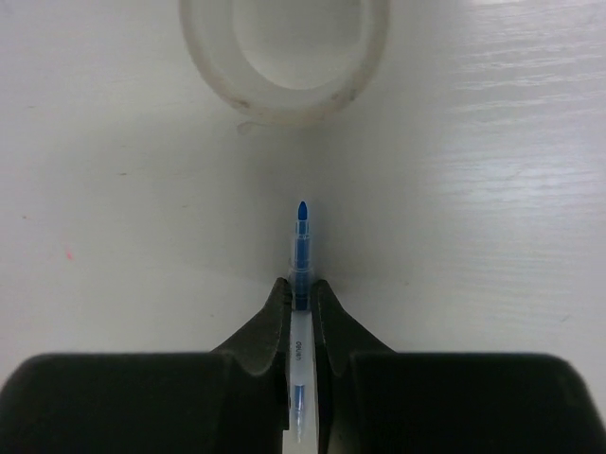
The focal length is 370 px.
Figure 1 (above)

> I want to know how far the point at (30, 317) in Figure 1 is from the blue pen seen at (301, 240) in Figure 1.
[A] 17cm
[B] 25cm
[A]
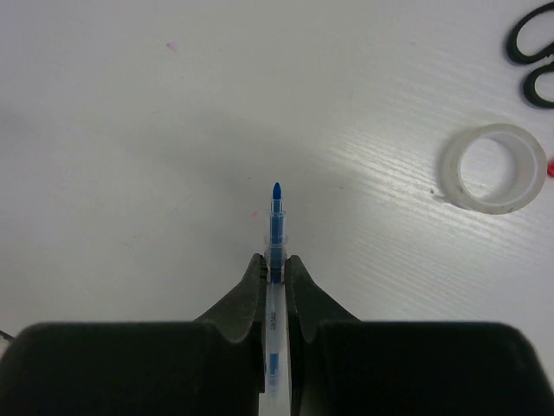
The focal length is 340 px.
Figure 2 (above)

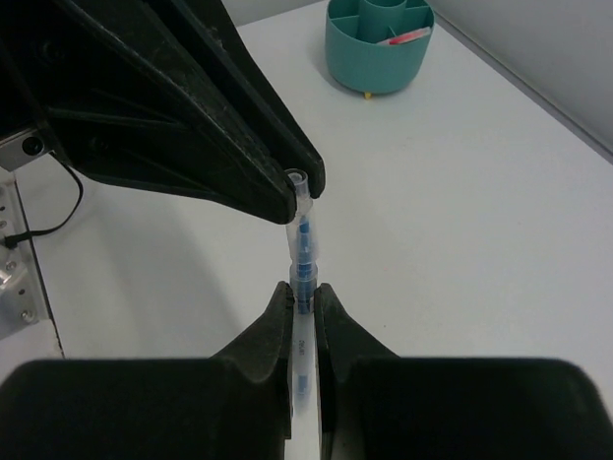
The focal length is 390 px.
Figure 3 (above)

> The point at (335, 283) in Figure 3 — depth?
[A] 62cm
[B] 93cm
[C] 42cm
[C]
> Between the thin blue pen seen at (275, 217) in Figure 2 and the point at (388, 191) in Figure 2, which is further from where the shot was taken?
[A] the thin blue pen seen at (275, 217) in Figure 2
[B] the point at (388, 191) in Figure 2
[B]
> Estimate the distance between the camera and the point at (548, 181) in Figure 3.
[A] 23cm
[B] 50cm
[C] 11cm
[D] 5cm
[B]
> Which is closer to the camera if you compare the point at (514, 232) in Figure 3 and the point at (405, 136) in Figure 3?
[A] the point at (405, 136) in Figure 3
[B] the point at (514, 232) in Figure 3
[B]
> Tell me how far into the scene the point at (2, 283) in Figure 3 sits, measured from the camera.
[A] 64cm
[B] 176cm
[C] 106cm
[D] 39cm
[D]
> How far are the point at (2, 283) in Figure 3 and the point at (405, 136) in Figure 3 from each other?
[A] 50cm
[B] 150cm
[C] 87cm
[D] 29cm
[A]
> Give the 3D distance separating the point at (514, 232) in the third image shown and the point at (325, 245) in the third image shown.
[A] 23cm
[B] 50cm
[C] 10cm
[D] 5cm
[A]
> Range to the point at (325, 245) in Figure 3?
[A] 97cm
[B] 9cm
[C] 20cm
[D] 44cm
[D]
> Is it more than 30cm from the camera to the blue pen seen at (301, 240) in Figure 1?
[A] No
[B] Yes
[A]
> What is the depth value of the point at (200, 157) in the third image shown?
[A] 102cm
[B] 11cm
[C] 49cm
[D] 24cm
[B]
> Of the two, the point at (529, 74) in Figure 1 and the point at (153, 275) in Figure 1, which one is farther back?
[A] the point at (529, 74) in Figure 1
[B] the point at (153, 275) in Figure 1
[B]
